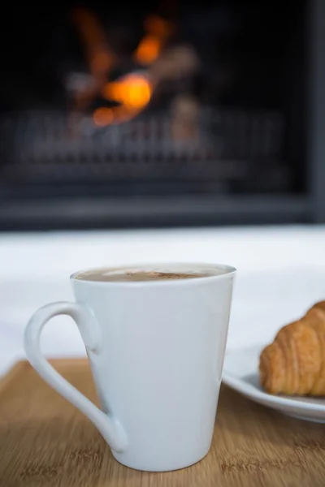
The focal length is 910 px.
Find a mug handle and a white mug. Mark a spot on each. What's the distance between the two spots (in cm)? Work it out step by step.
Mug handle: pixel (57, 380), depth ≈ 45.9 cm
White mug: pixel (148, 360), depth ≈ 46.4 cm
Gap in the image plane ≈ 4.7 cm
Depth gap = 46.4 - 45.9 = 0.5 cm
Total distance = sqrt(gap in the image plane^2 + depth gap^2) = sqrt(4.7^2 + 0.5^2) = 4.7 cm
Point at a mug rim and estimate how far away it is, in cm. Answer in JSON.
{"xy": [154, 268], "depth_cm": 53.4}
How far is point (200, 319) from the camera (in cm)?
46.7
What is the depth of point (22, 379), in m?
0.627
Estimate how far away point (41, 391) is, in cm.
59.7
